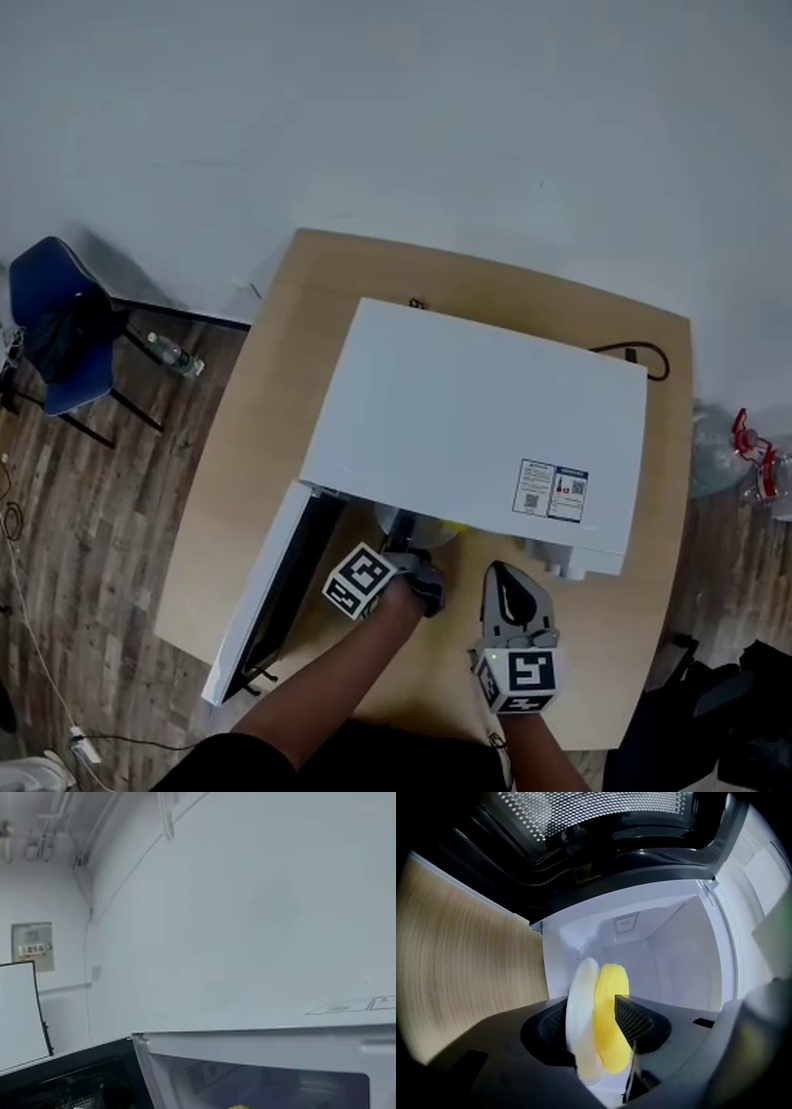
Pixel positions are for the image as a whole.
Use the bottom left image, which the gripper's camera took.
Between the point at (97, 917) and the point at (221, 910), the nearer to the camera turns out to be the point at (221, 910).
The depth of the point at (226, 1000) is 87.6 centimetres.
The camera is separated from the point at (111, 1033) by 205.7 centimetres.
From the viewpoint, the point at (173, 831) is farther than the point at (188, 1013) by approximately 17.9 centimetres.
The Euclidean distance from the point at (226, 1000) to the point at (302, 868) measures 58.6 centimetres.
